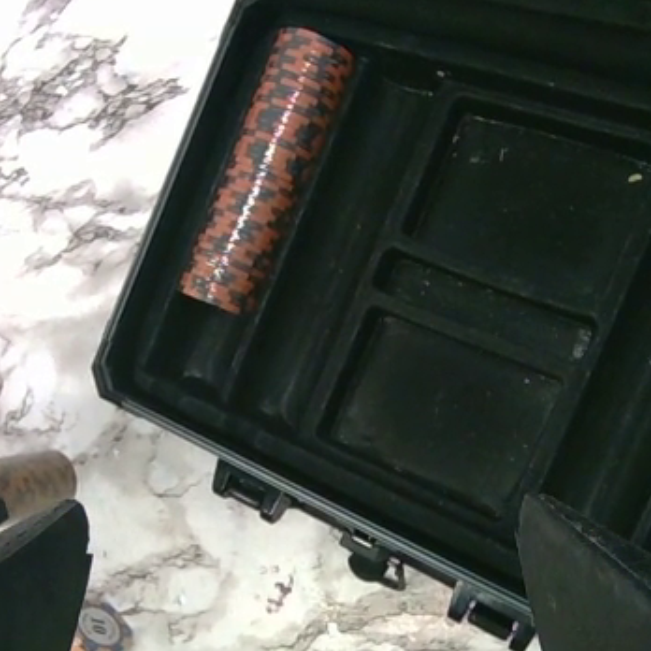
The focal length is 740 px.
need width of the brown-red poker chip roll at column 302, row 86 approximately 3.5 cm
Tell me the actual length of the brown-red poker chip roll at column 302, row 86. approximately 13.1 cm
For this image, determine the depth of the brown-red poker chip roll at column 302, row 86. approximately 33.4 cm
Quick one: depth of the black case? approximately 32.0 cm
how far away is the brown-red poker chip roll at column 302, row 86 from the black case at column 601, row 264 approximately 15.7 cm
